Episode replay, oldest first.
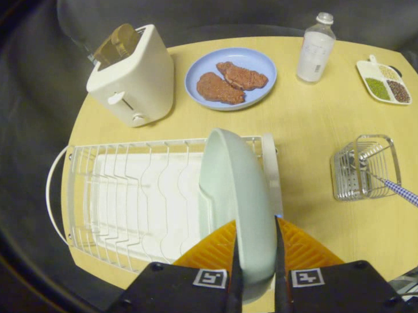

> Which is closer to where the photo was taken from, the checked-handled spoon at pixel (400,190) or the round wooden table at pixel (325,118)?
the checked-handled spoon
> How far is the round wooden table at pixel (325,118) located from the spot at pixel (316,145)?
around 0.077 m
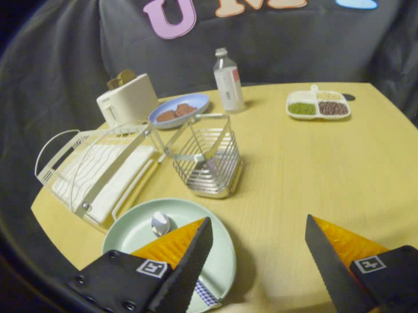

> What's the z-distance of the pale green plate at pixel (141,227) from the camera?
around 0.272 m
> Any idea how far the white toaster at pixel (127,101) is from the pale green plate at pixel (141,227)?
around 0.451 m
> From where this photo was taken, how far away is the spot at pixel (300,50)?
around 0.545 m
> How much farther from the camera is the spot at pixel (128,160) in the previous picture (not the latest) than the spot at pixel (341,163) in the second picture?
0.128 m
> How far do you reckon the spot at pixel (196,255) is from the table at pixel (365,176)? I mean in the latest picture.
around 0.276 m
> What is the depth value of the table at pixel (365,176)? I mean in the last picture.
around 0.216 m
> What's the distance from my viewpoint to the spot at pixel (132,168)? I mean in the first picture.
around 0.372 m
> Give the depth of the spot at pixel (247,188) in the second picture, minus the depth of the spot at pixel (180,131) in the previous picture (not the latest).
-0.108 m
